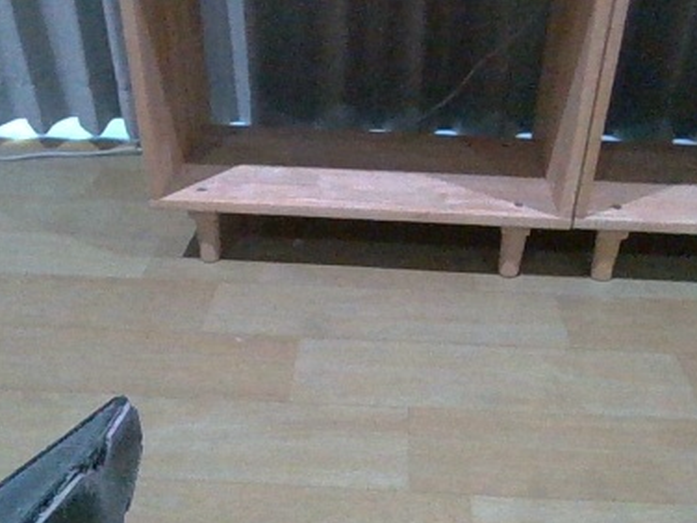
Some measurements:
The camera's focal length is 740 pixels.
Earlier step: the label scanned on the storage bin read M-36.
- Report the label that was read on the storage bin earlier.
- M-36
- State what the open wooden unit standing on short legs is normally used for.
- storing or displaying things
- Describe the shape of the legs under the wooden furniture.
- They are short and roughly cylindrical, tapering slightly towards the floor.
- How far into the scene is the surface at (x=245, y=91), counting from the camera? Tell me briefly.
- I'd say 1287 mm.
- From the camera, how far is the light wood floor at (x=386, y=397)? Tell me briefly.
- Around 899 mm.
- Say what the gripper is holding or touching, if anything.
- nothing
